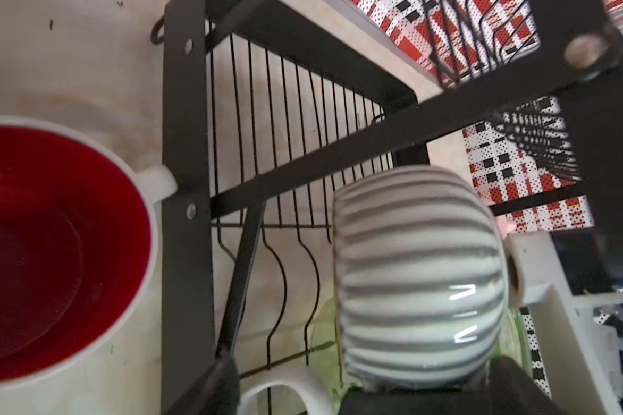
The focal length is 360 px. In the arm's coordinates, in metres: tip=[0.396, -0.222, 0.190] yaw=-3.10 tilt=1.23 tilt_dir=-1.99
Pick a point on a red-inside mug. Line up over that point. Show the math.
Red-inside mug: at (2, 227)
Spot straight below the gripper: (103, 388)
Gap right in the picture ≈ -0.067 m
Gap up in the picture ≈ 0.059 m
Picture right, in the arm's axes = (cos(yaw), sin(yaw)) = (cos(-3.10), sin(-3.10)) = (-0.999, -0.042)
Picture up, in the arm's axes = (-sin(yaw), cos(yaw)) = (0.042, -0.999)
Move = gap right × picture right + gap up × picture up = -0.067 × (-0.999, -0.042) + 0.059 × (0.042, -0.999) = (0.069, -0.056) m
Target = tip + move = (0.396, -0.222) + (0.069, -0.056) = (0.465, -0.278) m
Distance to move = √(0.069² + (-0.056)²) = 0.089 m
Lined up to begin with (within 0.02 m)? 0.089 ≥ 0.02, so no
